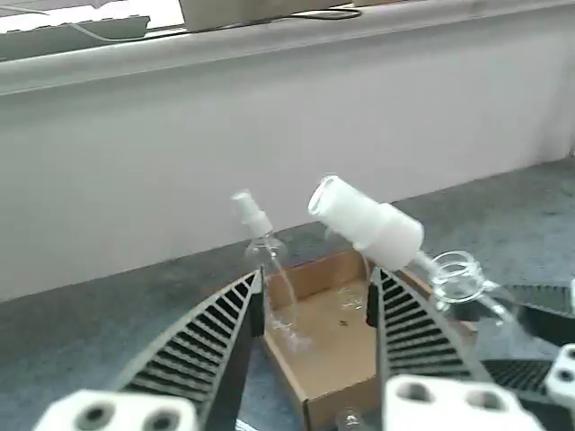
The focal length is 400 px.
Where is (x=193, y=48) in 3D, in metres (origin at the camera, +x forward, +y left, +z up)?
(0.415, 0.096, 0.170)

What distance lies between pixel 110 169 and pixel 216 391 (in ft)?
1.462

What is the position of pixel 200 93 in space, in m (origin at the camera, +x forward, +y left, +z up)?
(0.464, 0.099, 0.139)

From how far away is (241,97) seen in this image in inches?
18.84

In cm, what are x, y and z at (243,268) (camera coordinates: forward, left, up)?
(47.4, 5.1, -6.2)

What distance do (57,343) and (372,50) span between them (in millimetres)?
478

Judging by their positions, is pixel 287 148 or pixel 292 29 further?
pixel 287 148

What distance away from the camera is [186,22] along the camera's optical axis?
382 millimetres

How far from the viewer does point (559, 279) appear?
388mm

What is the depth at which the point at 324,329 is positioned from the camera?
0.373 meters

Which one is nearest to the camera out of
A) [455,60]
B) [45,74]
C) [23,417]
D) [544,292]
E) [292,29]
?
[544,292]

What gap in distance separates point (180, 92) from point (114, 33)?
90mm

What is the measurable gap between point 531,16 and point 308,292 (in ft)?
1.544

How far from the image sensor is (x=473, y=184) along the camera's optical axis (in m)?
0.570

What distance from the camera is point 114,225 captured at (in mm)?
506

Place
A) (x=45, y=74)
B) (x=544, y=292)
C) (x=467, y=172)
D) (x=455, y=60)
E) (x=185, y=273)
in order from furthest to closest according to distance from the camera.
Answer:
(x=467, y=172), (x=455, y=60), (x=185, y=273), (x=45, y=74), (x=544, y=292)

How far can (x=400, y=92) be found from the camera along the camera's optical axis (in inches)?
21.02

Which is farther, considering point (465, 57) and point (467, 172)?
point (467, 172)

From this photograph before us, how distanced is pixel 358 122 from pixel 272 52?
147 millimetres

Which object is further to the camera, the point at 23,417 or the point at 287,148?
the point at 287,148

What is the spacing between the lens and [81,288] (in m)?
0.486

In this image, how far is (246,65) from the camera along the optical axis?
46.2 cm

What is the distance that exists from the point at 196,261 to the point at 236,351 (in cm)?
41.3
